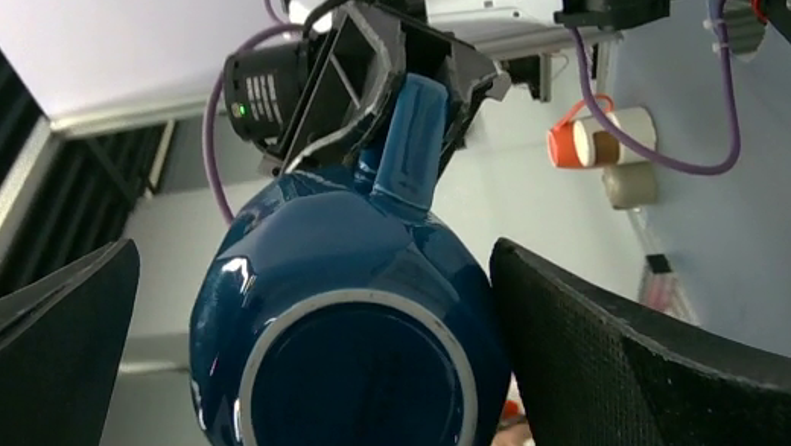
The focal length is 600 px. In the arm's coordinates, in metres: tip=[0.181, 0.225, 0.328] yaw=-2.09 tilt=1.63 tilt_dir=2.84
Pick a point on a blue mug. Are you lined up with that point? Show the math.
Blue mug: pixel (350, 367)
Where the gripper would land if lowered straight down: (388, 206)
Gap right in the image ≈ -0.016 m
Gap up in the image ≈ 0.038 m (as if seen from straight overhead; perspective puts the point's pixel below the landing spot)
Image right, in the arm's axes = (cos(yaw), sin(yaw)) = (cos(-2.09), sin(-2.09)) = (-0.496, -0.868)
Image up, in the arm's axes = (-sin(yaw), cos(yaw)) = (0.868, -0.496)
Move = gap right × image right + gap up × image up = -0.016 × (-0.496, -0.868) + 0.038 × (0.868, -0.496) = (0.041, -0.005) m
New position = tip + move = (0.181, 0.225) + (0.041, -0.005) = (0.222, 0.220) m
Distance to move = √(0.041² + (-0.005)²) = 0.041 m
Lined up (within 0.02 m)? 0.041 ≥ 0.02, so no
